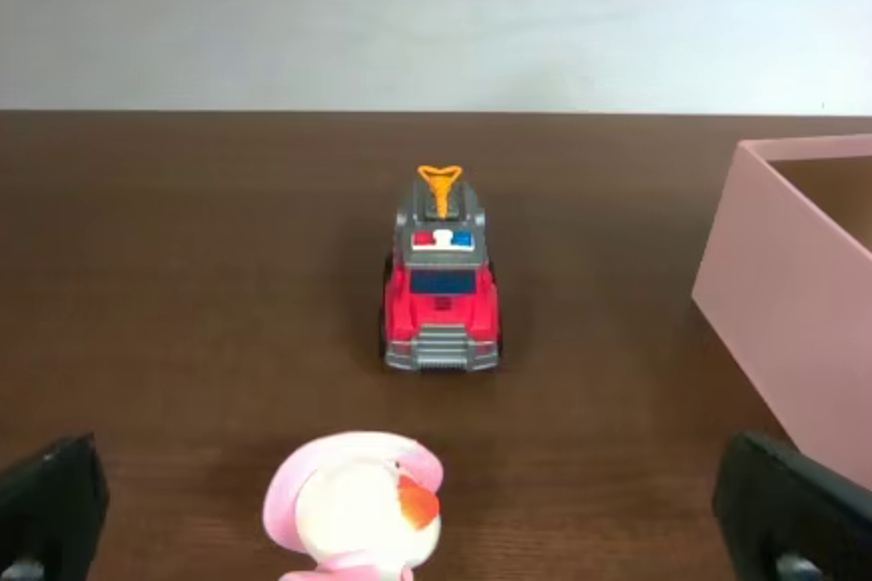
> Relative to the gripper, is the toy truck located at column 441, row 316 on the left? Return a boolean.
False
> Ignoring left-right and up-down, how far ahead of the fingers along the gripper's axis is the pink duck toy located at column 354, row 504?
3.7 in.
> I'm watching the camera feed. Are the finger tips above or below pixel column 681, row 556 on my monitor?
Above.
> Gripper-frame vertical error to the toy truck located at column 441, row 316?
Down by 4.1 in.
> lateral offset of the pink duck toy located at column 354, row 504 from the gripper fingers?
Left by 0.8 in.
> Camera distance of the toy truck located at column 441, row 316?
12.8 in.
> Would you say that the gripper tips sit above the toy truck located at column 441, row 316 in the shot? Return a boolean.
False.
